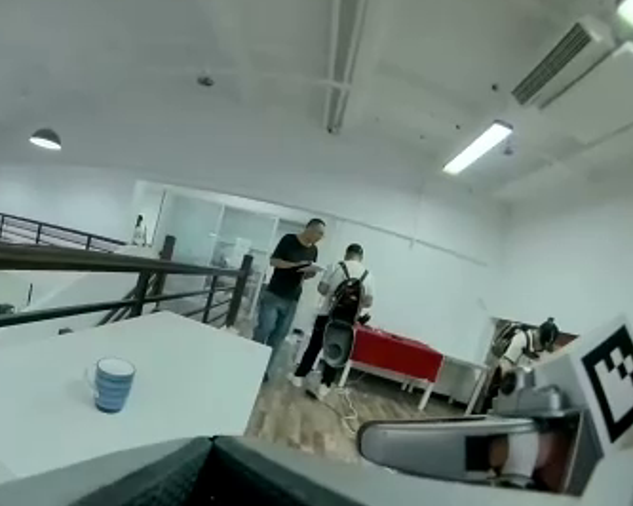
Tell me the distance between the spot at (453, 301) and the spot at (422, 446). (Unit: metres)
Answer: 5.19 metres.
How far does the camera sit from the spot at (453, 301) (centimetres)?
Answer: 480 centimetres.
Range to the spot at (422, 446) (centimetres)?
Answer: 13 centimetres.
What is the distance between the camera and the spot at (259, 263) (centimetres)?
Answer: 499 centimetres.
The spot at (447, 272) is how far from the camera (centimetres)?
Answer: 481 centimetres.
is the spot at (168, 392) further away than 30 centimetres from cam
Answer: Yes.
